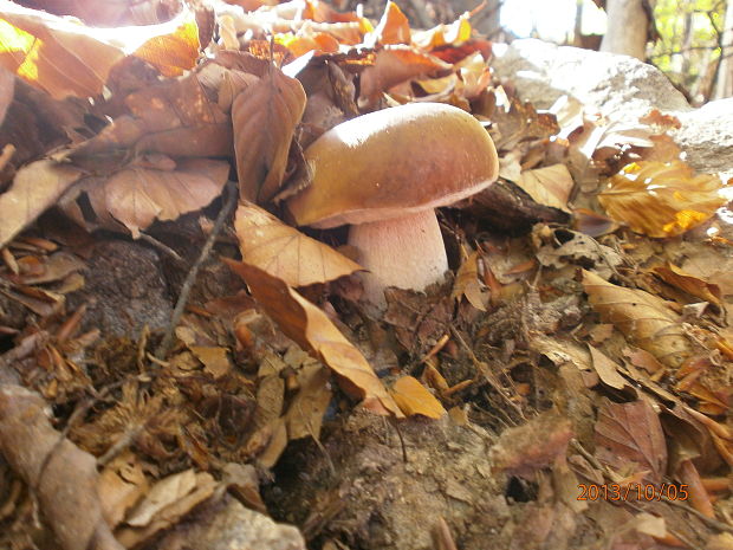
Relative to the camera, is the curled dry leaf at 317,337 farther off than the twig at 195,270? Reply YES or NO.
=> NO
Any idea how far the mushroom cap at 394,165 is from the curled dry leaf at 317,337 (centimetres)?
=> ~8.2 cm
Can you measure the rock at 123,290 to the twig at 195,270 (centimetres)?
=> ~3.2 cm
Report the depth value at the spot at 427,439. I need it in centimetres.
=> ~24.5 cm
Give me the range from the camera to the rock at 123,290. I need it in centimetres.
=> ~26.5 cm
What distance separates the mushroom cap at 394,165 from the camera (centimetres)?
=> ~25.6 cm
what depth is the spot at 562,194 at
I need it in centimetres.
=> ~37.6 cm
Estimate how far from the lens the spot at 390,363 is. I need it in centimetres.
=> ~28.2 cm
